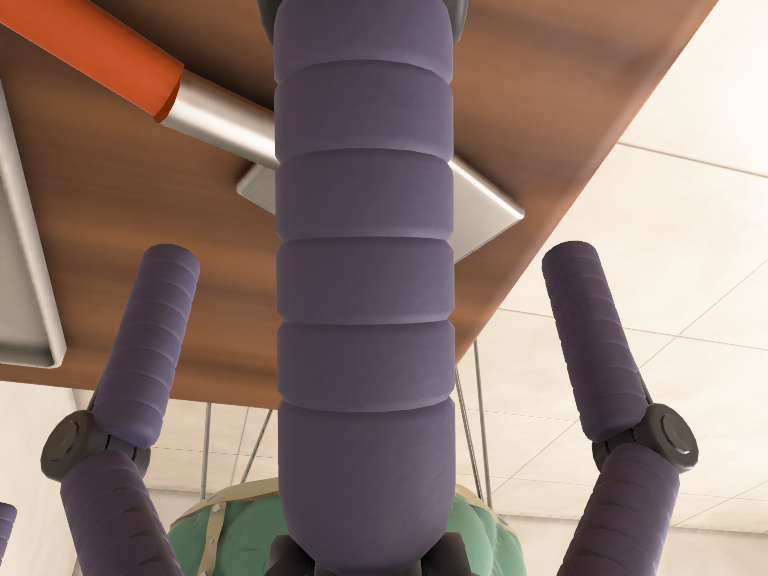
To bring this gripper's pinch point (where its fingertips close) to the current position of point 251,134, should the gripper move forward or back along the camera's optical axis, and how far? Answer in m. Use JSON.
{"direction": "forward", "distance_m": 0.040}

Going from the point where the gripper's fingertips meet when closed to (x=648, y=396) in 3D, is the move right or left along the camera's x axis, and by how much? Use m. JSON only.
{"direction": "right", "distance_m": 0.058}

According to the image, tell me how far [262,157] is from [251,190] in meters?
0.028

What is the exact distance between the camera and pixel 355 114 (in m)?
0.041

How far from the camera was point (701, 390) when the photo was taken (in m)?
2.046

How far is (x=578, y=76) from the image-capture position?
0.584 ft

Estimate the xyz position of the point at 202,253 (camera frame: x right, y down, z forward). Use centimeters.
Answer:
(-7.0, -1.3, 23.7)

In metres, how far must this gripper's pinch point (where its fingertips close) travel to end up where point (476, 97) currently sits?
0.069

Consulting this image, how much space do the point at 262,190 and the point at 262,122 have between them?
0.114 ft

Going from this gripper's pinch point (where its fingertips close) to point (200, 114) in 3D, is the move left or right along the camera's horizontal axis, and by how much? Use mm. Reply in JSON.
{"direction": "left", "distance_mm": 45}

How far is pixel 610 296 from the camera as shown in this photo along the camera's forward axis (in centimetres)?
13.9

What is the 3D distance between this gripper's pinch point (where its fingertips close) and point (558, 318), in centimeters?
5.5

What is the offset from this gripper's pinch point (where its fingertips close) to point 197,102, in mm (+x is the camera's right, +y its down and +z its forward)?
(-46, -23, 28)

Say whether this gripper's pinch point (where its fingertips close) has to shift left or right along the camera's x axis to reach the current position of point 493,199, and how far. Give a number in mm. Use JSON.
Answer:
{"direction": "right", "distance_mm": 40}

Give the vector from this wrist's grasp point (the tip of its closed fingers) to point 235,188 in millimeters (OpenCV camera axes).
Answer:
(-48, -9, 80)

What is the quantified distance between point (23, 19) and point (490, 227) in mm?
147

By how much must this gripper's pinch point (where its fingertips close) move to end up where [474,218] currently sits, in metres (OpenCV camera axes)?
(0.034, 0.001, 0.082)

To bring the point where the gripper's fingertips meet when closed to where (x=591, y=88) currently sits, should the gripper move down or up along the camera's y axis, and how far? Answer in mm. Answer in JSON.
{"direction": "up", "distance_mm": 34}

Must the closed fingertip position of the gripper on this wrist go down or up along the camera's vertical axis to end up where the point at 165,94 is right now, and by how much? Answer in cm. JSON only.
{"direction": "up", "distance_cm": 2.4}

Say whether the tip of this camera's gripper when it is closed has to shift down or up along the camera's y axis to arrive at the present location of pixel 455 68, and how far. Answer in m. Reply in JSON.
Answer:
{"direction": "up", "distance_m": 0.038}
